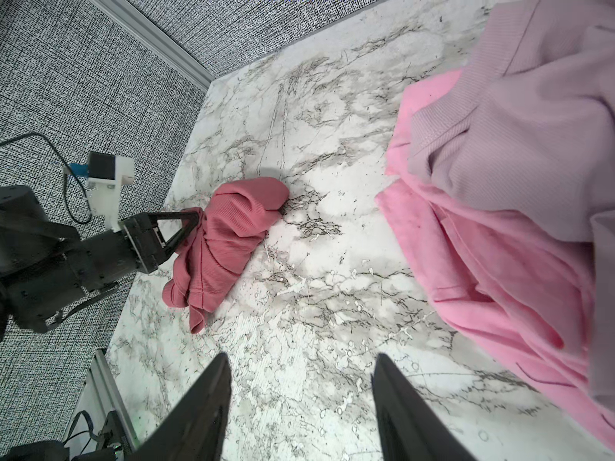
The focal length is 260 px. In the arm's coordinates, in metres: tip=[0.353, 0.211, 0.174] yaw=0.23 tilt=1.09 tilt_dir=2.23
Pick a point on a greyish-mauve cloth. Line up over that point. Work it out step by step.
Greyish-mauve cloth: pixel (550, 136)
Where the gripper would land: (424, 364)
Offset right in the image ≈ 0.106 m
Offset up in the image ≈ 0.096 m
Image right, in the arm's axes = (cos(yaw), sin(yaw)) = (cos(0.23), sin(0.23)) = (0.974, 0.228)
Image up, in the arm's axes = (-sin(yaw), cos(yaw)) = (-0.228, 0.974)
Move = offset right * image right + offset up * image up = 0.106 * (0.974, 0.228) + 0.096 * (-0.228, 0.974) = (0.081, 0.118) m
New position = tip + move = (0.353, 0.211) + (0.081, 0.118) = (0.434, 0.329) m
Distance to move = sqrt(0.081^2 + 0.118^2) = 0.143 m
Lined up to begin with (within 0.02 m)? 0.143 >= 0.02, so no
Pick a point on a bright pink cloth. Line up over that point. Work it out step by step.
Bright pink cloth: pixel (507, 281)
Where the gripper would land: (424, 364)
Offset right in the image ≈ 0.069 m
Offset up in the image ≈ 0.042 m
Image right, in the arm's axes = (cos(yaw), sin(yaw)) = (cos(0.23), sin(0.23)) = (0.974, 0.228)
Image up, in the arm's axes = (-sin(yaw), cos(yaw)) = (-0.228, 0.974)
Move = offset right * image right + offset up * image up = 0.069 * (0.974, 0.228) + 0.042 * (-0.228, 0.974) = (0.058, 0.057) m
New position = tip + move = (0.353, 0.211) + (0.058, 0.057) = (0.411, 0.268) m
Distance to move = sqrt(0.058^2 + 0.057^2) = 0.081 m
Lined up to begin with (within 0.02 m)? 0.081 >= 0.02, so no
